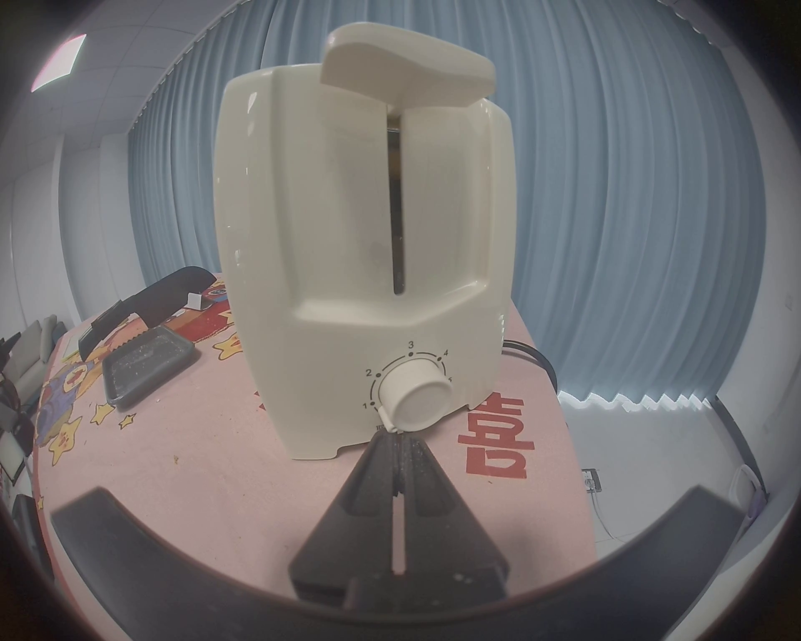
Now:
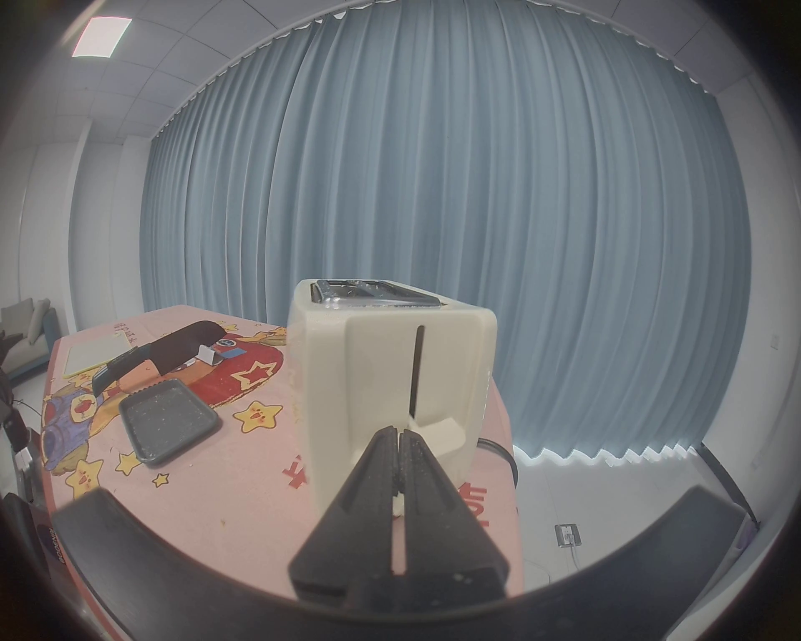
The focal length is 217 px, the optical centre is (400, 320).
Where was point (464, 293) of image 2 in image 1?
hidden
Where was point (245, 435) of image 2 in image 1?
[222, 362]
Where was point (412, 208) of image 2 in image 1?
hidden
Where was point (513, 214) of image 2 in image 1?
[518, 137]
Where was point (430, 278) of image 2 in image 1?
hidden
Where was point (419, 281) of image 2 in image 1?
hidden
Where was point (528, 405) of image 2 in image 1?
[545, 343]
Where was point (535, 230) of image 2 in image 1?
[543, 154]
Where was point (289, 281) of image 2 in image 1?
hidden
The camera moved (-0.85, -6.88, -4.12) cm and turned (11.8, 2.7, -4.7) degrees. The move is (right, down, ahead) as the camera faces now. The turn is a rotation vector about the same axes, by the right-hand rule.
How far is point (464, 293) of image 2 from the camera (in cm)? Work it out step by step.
Match in image 1: hidden, so can't triangulate
Depth by eye ≈ 88.1 cm
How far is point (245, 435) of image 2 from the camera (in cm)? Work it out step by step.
Match in image 1: (222, 362)
Lens distortion: too large to triangulate
Depth by eye ≈ 18.8 cm
